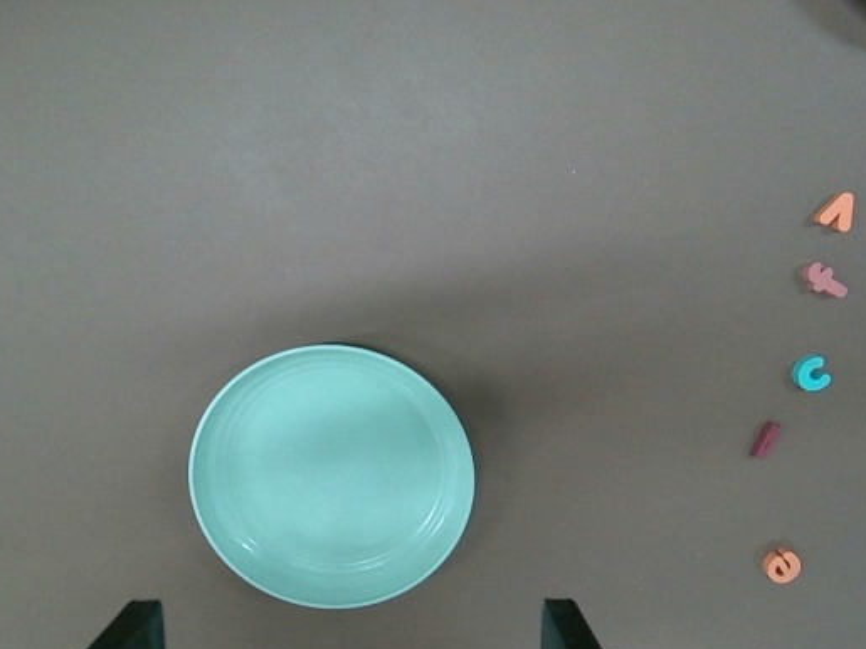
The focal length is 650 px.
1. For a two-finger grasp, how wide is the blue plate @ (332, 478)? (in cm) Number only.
19.7
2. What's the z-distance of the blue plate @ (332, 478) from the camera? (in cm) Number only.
47.2
